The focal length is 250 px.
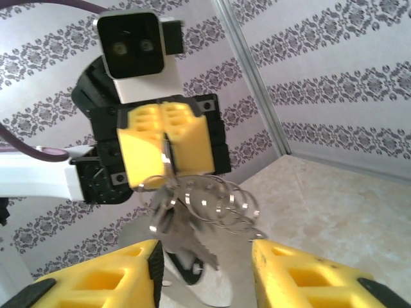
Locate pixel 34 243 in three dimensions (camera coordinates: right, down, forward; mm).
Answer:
(-498, 251, 726)

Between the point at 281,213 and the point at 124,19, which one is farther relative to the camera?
the point at 281,213

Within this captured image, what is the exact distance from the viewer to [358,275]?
6.4 cm

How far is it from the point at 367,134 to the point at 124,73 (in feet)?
1.91

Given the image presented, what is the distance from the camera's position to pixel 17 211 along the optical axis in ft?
2.30

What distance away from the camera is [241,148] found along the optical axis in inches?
34.88

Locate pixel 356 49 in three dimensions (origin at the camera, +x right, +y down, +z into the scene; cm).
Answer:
(29.6, -21.1, 49.0)

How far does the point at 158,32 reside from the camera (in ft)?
0.57

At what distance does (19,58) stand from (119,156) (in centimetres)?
66.1

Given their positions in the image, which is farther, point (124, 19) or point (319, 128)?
point (319, 128)

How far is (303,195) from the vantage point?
2.072 feet

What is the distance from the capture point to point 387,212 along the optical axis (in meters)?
0.47

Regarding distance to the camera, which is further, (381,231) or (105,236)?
(105,236)

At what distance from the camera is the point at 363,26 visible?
456 millimetres

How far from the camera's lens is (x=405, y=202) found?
0.47 m

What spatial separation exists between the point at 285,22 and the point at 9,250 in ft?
2.39

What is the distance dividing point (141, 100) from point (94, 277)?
6.01 inches

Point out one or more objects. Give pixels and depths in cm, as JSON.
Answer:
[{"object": "blurred grey key", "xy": [186, 234], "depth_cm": 11.3}]
